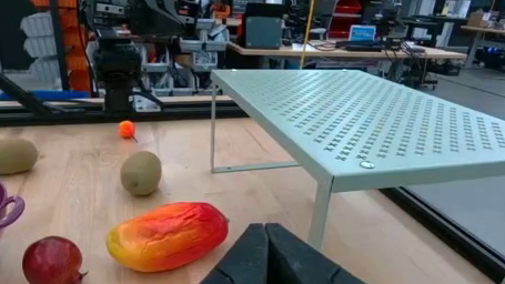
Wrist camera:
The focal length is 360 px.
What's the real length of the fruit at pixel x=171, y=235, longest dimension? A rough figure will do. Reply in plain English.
Taking its longest dimension, the fruit at pixel x=171, y=235 measures about 112 millimetres.
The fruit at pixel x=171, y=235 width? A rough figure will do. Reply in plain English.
The fruit at pixel x=171, y=235 measures 60 millimetres across.
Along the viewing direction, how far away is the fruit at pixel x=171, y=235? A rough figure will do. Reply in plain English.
Along the camera's viewing axis, the fruit at pixel x=171, y=235 is 341 millimetres out.
